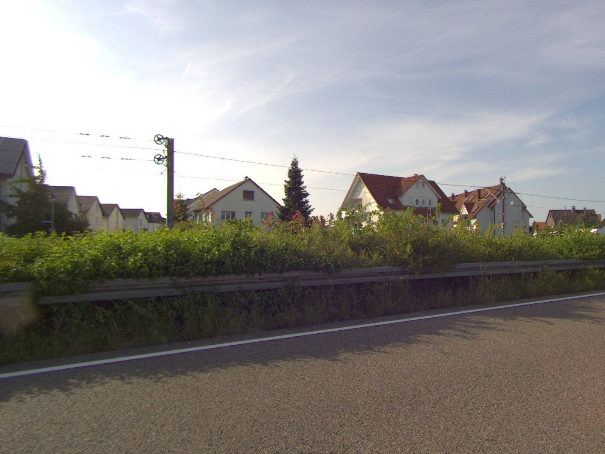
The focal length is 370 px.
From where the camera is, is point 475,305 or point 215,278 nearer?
point 215,278

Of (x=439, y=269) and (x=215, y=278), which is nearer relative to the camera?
(x=215, y=278)

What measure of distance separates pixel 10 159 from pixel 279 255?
124ft

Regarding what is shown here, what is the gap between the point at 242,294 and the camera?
6155 millimetres

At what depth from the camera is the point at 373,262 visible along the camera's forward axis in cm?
751

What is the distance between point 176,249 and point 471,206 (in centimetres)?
6915

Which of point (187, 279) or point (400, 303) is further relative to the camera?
point (400, 303)

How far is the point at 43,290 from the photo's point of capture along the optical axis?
501 centimetres

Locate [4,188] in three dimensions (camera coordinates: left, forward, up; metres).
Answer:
(25.13, 33.28, 3.12)

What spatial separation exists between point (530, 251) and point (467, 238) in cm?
175

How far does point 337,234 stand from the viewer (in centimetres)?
803

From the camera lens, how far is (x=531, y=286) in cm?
898

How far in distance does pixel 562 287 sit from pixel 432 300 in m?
4.65

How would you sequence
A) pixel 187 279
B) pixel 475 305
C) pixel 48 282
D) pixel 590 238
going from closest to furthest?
pixel 48 282, pixel 187 279, pixel 475 305, pixel 590 238

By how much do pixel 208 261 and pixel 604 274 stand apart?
11.7m

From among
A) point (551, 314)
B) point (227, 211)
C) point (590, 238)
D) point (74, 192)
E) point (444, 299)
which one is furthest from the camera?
point (74, 192)

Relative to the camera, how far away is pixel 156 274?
18.3ft

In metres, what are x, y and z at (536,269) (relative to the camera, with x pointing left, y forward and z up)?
(-6.72, 10.26, -1.17)

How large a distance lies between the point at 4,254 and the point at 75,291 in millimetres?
1099

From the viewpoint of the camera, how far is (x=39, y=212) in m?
29.6

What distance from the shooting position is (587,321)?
19.7ft

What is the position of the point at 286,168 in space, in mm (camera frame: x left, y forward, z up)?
(1734, 42826, 6371)

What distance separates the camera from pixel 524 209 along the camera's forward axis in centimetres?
6518
